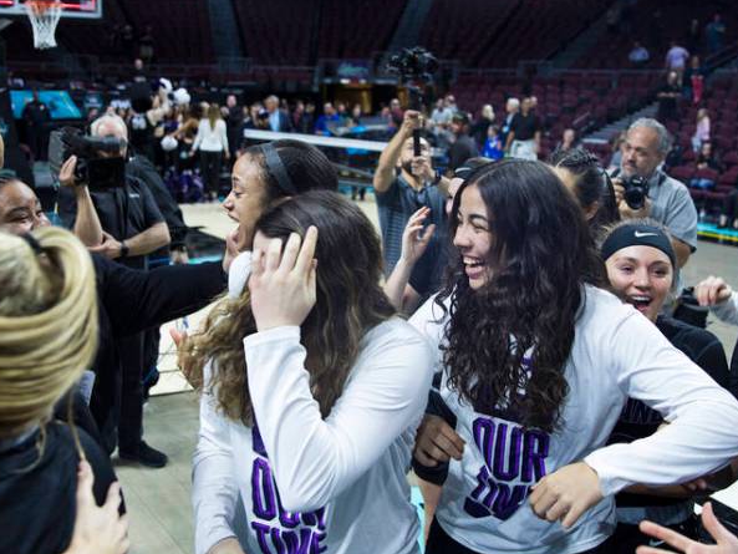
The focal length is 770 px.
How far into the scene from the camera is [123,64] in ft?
63.6

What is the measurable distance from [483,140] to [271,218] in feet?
40.9

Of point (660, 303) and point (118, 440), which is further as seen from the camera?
point (118, 440)

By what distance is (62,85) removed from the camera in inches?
660

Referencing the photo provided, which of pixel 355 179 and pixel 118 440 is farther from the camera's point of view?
pixel 355 179

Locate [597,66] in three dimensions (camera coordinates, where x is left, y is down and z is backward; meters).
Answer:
(-5.62, -5.19, -19.21)

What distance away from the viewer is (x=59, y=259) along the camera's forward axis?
1.09 meters

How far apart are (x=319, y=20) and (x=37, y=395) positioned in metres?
25.1

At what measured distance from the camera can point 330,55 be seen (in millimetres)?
23283

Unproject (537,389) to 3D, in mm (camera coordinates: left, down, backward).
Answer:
(-367, 245, -1726)

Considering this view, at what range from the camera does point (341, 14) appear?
80.8 ft

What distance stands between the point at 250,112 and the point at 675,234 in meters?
12.2

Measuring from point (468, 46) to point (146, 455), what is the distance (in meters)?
20.4

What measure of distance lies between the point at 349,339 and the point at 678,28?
19833 mm

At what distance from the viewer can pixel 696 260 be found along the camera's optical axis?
8.90 meters

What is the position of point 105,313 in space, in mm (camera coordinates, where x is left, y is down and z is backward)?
(765, 104, -2207)

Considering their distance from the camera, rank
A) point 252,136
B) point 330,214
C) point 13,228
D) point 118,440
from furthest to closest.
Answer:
point 252,136
point 118,440
point 13,228
point 330,214

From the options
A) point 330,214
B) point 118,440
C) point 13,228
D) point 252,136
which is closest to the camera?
point 330,214

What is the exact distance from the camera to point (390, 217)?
445 centimetres

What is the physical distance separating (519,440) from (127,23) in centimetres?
2312

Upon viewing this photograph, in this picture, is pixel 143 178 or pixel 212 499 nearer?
pixel 212 499

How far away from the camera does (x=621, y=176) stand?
397 centimetres

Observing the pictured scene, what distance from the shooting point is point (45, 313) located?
99cm
